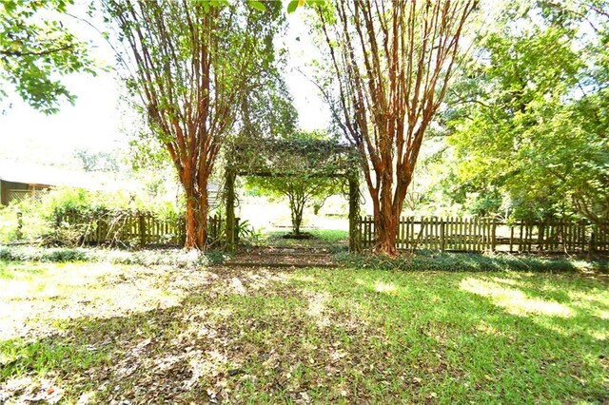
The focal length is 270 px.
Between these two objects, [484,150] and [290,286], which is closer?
[290,286]

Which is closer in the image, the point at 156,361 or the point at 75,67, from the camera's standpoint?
the point at 156,361

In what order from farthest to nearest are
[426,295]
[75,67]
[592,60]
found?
[592,60], [426,295], [75,67]

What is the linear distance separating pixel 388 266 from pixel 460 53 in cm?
776

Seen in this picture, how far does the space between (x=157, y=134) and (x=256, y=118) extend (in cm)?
307

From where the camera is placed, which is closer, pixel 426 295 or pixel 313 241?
pixel 426 295

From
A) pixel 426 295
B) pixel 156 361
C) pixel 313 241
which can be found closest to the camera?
pixel 156 361

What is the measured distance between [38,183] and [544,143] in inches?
898

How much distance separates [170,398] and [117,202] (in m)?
9.13

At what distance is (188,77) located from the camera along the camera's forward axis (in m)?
7.12

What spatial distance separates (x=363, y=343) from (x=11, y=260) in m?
9.50

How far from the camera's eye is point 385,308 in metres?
4.63

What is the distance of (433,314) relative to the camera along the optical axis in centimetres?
442

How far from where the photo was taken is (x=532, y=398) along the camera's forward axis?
2539 mm

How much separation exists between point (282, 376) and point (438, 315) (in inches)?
112

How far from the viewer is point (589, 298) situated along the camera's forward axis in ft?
17.6

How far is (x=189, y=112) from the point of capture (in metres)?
7.30

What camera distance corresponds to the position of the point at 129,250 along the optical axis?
870 cm

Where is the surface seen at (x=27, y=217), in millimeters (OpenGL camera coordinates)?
(-8950, -476, -8805)

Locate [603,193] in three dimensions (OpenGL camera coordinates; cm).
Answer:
(779, 24, -710)

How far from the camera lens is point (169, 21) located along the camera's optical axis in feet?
21.7

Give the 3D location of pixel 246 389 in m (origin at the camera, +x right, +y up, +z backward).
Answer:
(-0.55, -1.78, -2.60)

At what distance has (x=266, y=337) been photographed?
11.6 ft
